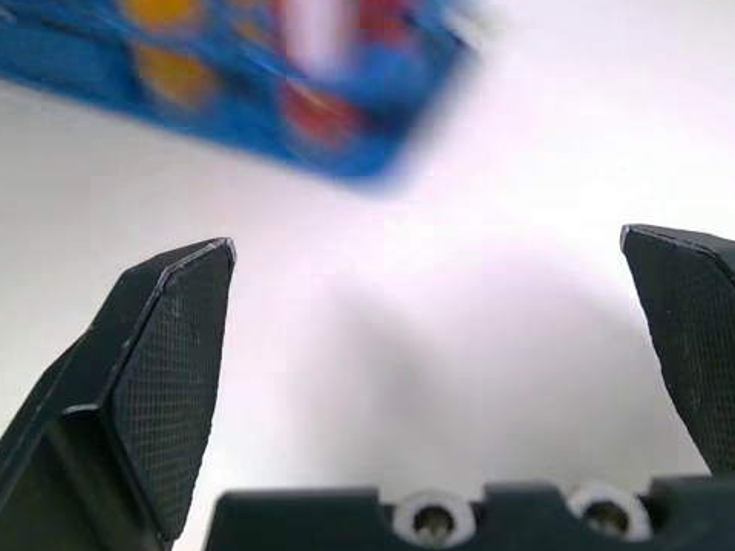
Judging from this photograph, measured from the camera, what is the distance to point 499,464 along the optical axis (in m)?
0.16

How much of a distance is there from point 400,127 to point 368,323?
101 mm

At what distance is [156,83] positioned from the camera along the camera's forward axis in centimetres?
25.0

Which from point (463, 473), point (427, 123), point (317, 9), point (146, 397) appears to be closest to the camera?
point (146, 397)

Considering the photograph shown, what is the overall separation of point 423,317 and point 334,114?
0.09 metres

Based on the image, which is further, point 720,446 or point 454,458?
point 454,458

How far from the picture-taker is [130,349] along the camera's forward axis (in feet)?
0.22

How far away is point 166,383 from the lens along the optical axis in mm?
75

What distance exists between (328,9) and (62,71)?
13.0 centimetres

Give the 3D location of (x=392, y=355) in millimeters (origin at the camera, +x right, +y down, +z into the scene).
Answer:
(8, 24, 186)

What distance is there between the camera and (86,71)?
249mm

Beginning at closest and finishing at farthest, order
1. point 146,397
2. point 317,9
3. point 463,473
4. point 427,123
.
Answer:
point 146,397
point 463,473
point 317,9
point 427,123

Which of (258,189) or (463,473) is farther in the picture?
(258,189)

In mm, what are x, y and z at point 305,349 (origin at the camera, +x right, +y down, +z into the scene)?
(-19, 23, 187)

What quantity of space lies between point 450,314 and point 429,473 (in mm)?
54

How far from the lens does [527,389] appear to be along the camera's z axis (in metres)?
0.17

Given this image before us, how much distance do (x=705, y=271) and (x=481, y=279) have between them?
12.5 cm

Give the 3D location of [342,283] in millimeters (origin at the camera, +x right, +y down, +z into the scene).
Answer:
(-8, 3, 205)

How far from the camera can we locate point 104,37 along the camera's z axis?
24.1cm

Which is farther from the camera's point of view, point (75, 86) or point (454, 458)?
point (75, 86)

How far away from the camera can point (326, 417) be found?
0.17 m

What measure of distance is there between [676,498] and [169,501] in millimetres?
55

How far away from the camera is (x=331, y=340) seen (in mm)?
189
